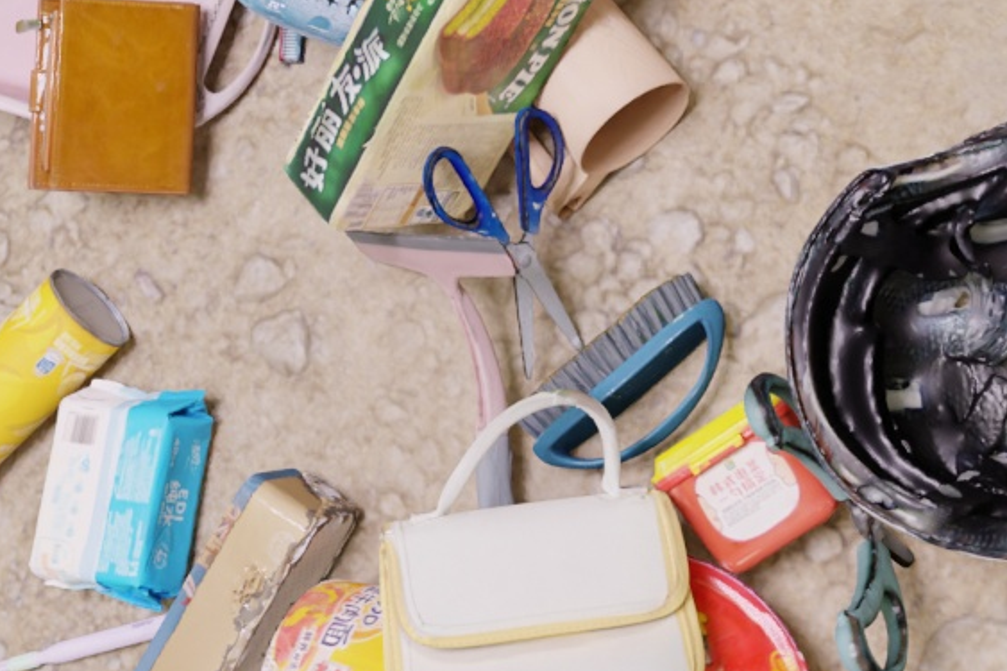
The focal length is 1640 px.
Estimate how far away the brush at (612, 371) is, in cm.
97.9
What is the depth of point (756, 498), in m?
0.894
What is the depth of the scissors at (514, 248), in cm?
98.3
